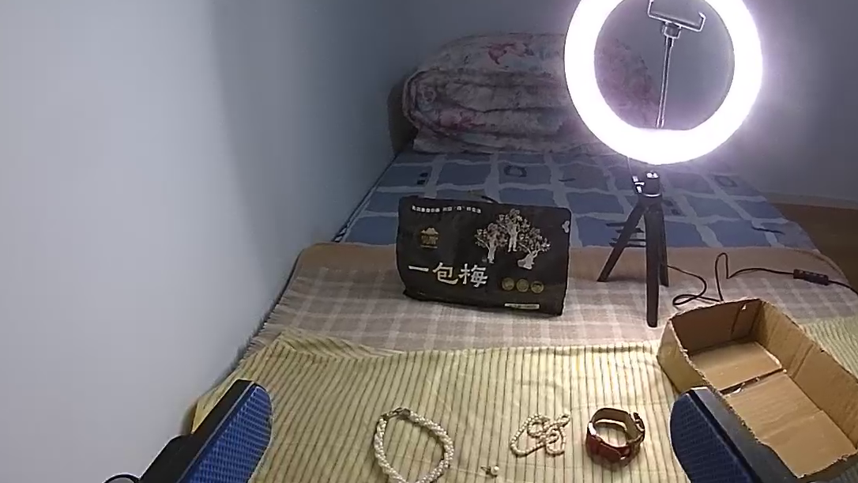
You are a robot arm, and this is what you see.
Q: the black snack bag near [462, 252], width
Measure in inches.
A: About 5.6 in, judging by the image.
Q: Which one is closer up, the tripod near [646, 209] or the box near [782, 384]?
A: The nearer one is the box.
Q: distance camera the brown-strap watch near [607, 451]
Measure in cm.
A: Around 42.9 cm.
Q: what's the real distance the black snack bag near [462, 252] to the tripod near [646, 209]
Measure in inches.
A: Roughly 10.0 in in a straight line.
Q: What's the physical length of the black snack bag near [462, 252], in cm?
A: 23.5 cm or so.
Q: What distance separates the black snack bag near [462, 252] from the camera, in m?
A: Somewhere near 0.657 m.
